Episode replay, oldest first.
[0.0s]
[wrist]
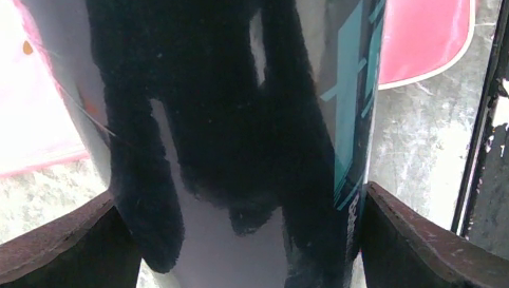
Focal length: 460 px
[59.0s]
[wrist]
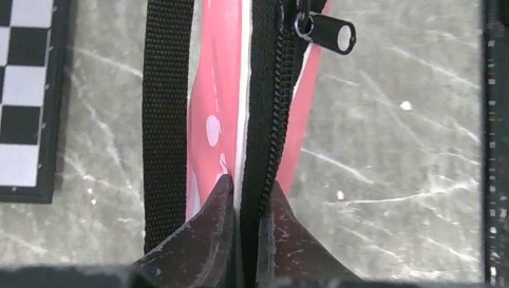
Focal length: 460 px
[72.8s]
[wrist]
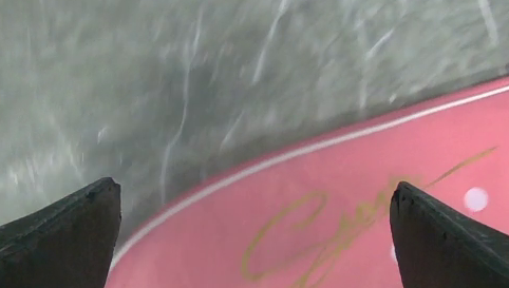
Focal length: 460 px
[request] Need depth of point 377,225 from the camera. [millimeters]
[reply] About 296 millimetres.
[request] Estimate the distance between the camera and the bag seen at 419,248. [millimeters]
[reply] About 117 millimetres.
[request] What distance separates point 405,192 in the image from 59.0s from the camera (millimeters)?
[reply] About 424 millimetres.
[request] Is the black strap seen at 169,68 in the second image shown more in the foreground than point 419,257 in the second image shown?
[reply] Yes.
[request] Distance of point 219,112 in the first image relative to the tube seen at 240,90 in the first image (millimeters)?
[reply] About 6 millimetres.
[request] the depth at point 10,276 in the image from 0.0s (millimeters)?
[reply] About 74 millimetres.
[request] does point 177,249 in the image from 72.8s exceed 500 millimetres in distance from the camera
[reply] No.
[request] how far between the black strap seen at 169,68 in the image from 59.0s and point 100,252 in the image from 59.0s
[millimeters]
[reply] About 309 millimetres.
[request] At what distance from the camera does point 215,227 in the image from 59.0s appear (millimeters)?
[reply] About 101 millimetres.
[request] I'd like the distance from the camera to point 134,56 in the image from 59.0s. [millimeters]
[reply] About 438 millimetres.
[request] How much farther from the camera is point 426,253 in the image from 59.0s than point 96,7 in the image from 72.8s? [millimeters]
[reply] 144 millimetres.
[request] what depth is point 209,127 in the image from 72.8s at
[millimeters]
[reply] About 295 millimetres.
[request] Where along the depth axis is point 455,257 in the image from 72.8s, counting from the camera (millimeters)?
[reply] About 94 millimetres.
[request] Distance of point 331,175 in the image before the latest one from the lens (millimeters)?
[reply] About 426 millimetres.
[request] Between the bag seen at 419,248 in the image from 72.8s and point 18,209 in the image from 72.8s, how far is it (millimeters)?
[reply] About 237 millimetres.
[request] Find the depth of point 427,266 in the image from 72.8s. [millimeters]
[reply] About 111 millimetres.
